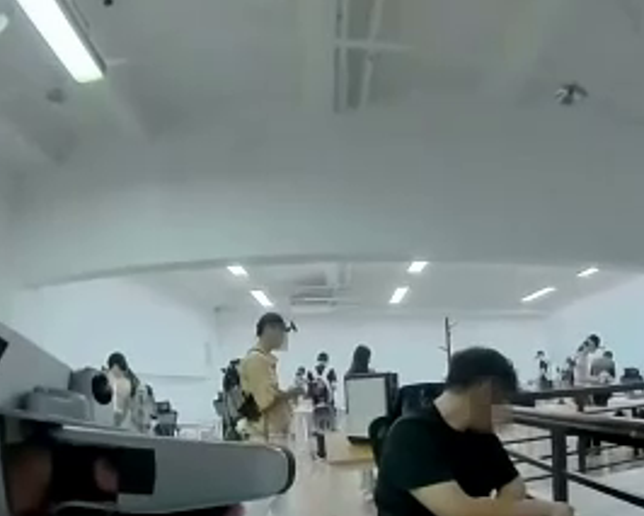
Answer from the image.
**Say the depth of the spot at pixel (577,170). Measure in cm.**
274

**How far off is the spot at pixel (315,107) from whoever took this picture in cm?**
299

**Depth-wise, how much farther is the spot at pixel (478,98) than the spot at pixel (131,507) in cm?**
276

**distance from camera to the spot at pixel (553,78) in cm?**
247

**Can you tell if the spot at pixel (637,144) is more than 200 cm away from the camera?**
yes

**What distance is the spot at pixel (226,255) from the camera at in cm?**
277

